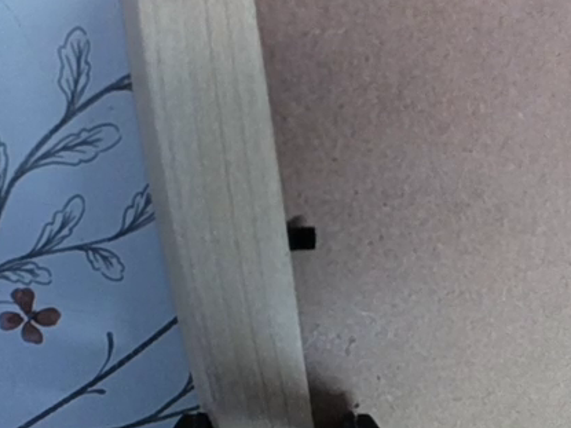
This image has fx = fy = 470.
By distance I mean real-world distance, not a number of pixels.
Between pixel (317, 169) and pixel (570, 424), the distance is 0.15 m.
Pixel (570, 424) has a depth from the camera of 0.14 m.
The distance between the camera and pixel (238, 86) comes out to 0.07 m.
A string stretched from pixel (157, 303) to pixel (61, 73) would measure 0.05 m.
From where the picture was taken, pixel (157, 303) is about 0.09 m away.
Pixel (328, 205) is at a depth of 0.09 m.
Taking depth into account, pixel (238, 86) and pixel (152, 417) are 0.08 m apart.
